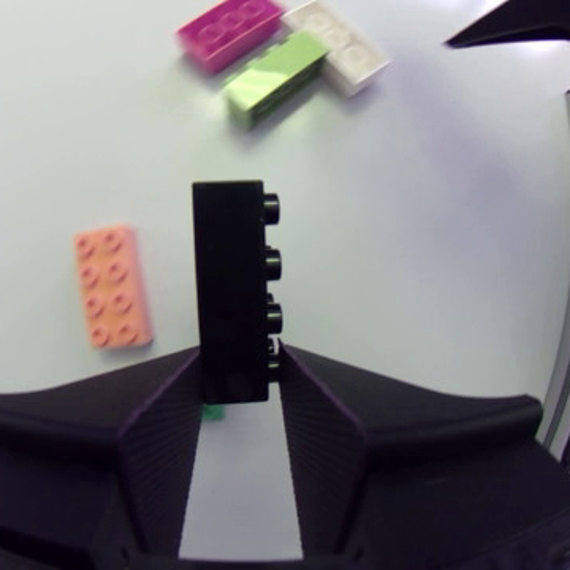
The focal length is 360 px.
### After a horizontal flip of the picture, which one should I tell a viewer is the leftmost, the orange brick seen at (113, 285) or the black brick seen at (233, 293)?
The black brick

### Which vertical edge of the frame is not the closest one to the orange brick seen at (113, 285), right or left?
Right

